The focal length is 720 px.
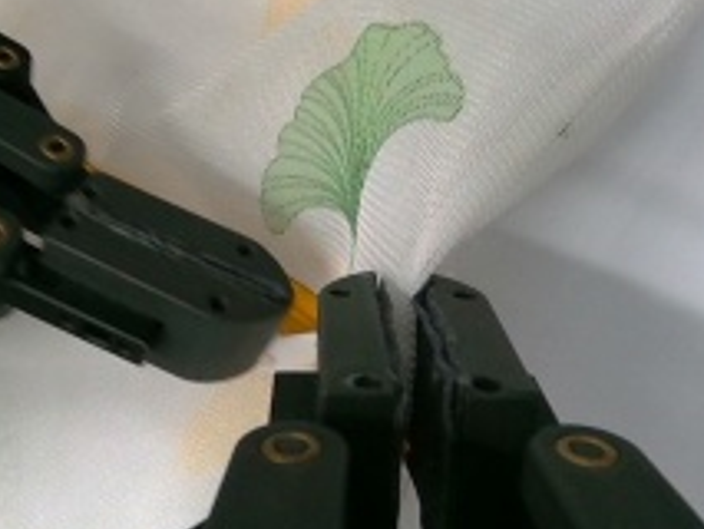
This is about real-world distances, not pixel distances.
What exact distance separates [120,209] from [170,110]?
4.9 cm

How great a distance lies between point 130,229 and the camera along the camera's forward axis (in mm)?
127

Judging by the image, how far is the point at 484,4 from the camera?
0.372ft

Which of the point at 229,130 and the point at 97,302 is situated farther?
the point at 229,130

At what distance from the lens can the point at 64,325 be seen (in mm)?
124

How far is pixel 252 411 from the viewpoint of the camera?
15.2cm

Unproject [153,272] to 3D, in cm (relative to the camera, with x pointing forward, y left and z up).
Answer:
(12.1, 3.4, -0.1)

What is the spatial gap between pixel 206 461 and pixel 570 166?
0.320ft

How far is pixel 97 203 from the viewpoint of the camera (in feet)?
0.419

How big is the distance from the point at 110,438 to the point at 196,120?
7.7 centimetres

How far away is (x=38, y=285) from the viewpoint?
0.380 feet

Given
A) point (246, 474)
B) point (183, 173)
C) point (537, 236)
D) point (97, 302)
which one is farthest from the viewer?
point (183, 173)

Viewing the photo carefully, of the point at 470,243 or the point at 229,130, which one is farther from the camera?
the point at 229,130

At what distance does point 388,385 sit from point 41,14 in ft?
0.564

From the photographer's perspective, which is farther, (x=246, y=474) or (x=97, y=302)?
(x=97, y=302)

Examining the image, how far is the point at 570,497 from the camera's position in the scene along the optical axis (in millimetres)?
62

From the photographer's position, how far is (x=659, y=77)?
0.139 m

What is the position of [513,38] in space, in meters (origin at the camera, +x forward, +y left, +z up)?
(0.107, -0.024, 0.033)

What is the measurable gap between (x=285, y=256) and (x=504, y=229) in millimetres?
42

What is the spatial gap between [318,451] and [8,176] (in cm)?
9.5

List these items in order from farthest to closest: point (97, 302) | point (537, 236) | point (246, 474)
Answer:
1. point (537, 236)
2. point (97, 302)
3. point (246, 474)

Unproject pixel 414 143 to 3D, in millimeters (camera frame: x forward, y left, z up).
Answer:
(113, -10, 19)

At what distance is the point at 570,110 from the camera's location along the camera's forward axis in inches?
4.16
